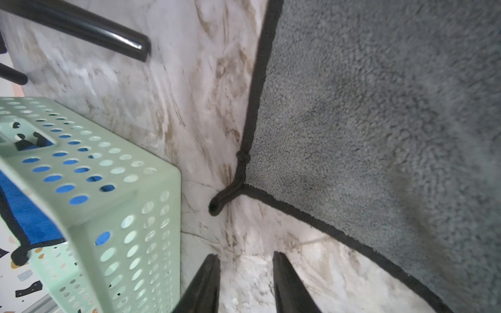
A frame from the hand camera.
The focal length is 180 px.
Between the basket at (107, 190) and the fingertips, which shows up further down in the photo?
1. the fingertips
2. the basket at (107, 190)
1
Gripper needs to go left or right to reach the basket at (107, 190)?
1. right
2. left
2
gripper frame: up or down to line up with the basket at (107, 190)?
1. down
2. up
2
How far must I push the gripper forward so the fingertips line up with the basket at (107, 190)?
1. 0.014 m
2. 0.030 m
2
